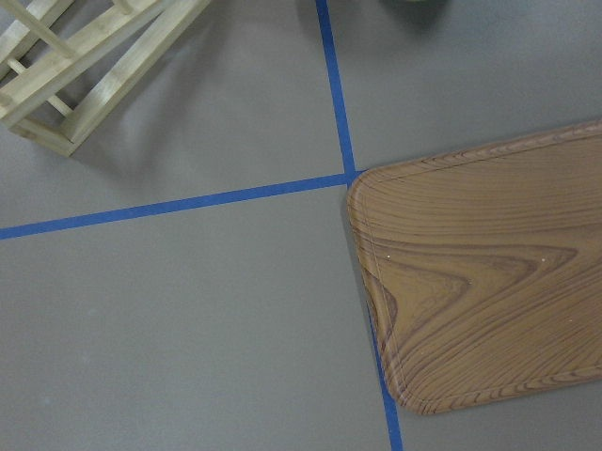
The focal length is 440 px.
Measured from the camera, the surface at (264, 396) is 38.2 cm away.
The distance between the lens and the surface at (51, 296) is 39.5 cm.
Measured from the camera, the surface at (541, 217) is 37.2 cm away.
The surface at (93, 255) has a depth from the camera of 39.6 cm.
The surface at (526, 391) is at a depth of 36.3 cm.
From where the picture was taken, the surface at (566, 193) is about 37.2 cm away.
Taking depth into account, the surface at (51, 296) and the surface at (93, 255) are 5.3 cm apart.
